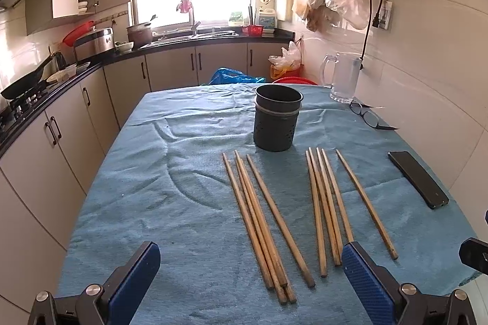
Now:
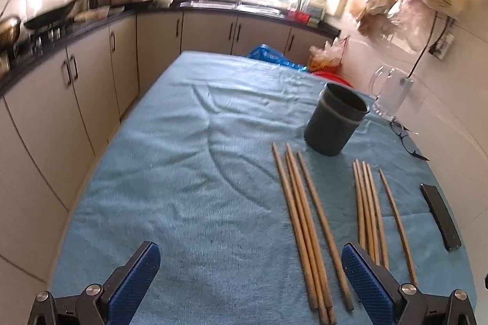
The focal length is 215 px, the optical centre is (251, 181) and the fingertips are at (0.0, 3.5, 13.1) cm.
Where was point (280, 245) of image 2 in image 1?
[231, 237]
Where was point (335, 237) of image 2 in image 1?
[287, 220]
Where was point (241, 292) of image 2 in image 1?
[199, 280]
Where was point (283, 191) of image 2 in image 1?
[233, 191]
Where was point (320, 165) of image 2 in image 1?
[270, 161]
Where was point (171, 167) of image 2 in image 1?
[138, 193]
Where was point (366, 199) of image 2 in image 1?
[320, 181]
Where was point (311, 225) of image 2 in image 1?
[259, 214]
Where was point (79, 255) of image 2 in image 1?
[74, 273]
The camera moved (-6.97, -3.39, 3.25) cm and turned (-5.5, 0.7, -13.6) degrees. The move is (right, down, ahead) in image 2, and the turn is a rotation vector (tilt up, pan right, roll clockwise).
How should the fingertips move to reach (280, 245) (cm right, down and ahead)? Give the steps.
In image 1: (231, 237)
Lens distortion: small
Corrected for the turn = (231, 237) rotated by (5.5, -0.7, 13.6) degrees = (219, 209)
Disparity in x = 219 - 280 = -61 px
Pixels from centre = 219 - 251 = -32 px
Depth = (focal length × move right - pixels from centre × move ahead) / disparity = (215 × (-6.97) - (-32) × 3.25) / (-61) = (-1498.55 - (-104)) / (-61) = -1394.55 / (-61) = 22.9 cm
Right of the camera ≈ 3.2 cm
Down from the camera ≈ 7.2 cm
From the fingertips = (right, down, depth) - fingertips = (3.2, 7.2, 22.9) - (0.0, 3.5, 13.1) = (3.2, 3.7, 9.8) cm
If I closed now, would that point be between the fingertips? no
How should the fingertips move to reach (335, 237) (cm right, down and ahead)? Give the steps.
In image 1: (287, 220)
Lens distortion: too large to triangulate
Estimated depth ≈ 24.3 cm
Right of the camera ≈ 10.4 cm
Down from the camera ≈ 6.9 cm
From the fingertips = (right, down, depth) - fingertips = (10.4, 6.9, 24.3) - (0.0, 3.5, 13.1) = (10.4, 3.4, 11.2) cm
If I closed now, would that point be between the fingertips? no
